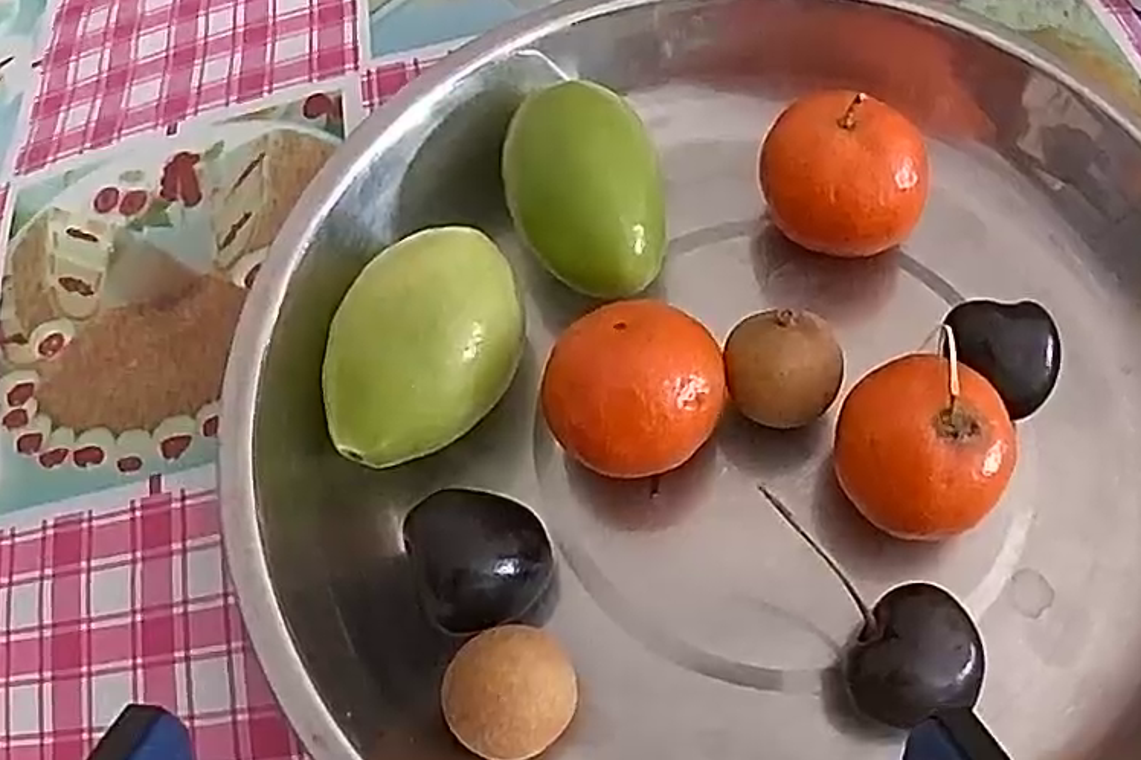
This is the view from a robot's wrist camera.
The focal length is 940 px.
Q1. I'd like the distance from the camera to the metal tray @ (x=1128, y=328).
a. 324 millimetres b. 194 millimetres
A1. b. 194 millimetres

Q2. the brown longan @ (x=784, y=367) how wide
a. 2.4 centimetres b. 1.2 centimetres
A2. a. 2.4 centimetres

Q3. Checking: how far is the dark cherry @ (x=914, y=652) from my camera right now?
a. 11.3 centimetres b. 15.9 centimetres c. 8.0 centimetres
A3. b. 15.9 centimetres

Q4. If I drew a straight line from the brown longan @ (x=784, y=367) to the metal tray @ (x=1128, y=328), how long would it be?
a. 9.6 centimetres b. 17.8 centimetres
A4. a. 9.6 centimetres

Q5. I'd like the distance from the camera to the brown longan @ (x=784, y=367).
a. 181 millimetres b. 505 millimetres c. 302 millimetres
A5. a. 181 millimetres

